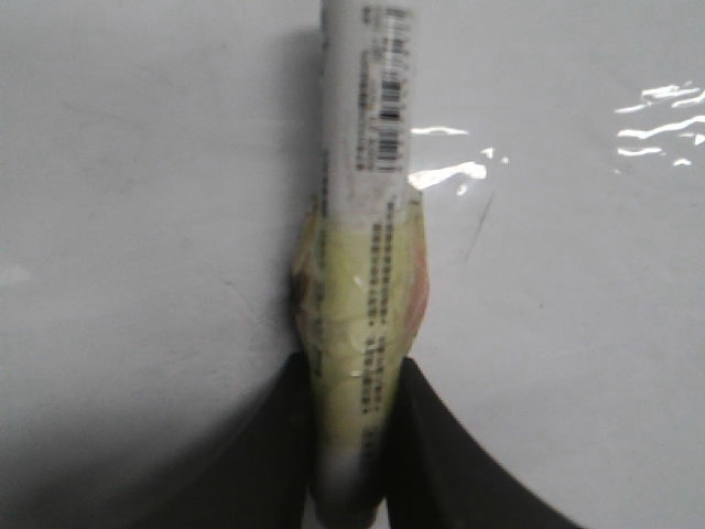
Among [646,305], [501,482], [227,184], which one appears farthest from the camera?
[646,305]

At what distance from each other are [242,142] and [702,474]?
0.141 m

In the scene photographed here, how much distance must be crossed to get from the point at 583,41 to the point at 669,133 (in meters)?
0.029

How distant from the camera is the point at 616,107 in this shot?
0.389 ft

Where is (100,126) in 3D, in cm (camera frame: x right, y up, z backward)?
(-4.7, 2.2, -10.3)

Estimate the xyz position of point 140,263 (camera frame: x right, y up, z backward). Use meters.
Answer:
(-0.042, -0.004, -0.108)

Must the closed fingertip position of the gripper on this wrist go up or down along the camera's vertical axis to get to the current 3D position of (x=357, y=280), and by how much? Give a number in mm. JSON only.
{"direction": "up", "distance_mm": 27}

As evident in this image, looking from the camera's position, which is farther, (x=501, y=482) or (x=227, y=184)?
(x=227, y=184)

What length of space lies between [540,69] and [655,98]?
0.028 metres

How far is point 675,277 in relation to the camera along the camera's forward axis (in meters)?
0.129

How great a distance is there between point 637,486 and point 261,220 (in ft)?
0.377

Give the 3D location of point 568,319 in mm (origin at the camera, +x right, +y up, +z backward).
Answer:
(50, -18, -126)

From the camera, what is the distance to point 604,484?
13.6 centimetres

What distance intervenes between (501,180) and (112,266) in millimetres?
82

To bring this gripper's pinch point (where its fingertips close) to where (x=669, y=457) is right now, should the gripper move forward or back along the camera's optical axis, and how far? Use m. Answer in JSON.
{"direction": "forward", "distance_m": 0.022}

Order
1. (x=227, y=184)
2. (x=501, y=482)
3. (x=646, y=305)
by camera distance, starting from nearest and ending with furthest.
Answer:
(x=501, y=482), (x=227, y=184), (x=646, y=305)

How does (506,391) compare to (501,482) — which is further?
(506,391)

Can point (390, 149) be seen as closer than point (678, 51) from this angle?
Yes

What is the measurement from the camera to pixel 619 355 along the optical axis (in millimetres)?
130

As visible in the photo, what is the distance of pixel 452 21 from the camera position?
109 millimetres

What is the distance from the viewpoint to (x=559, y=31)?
0.113 meters

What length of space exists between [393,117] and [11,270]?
78 millimetres

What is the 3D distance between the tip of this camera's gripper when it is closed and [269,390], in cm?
1.8

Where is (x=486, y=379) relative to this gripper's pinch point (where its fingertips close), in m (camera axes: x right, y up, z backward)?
(0.031, 0.001, -0.009)

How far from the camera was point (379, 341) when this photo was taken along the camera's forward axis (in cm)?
9.4

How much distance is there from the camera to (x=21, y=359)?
108mm

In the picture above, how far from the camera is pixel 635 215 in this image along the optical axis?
12.4 centimetres
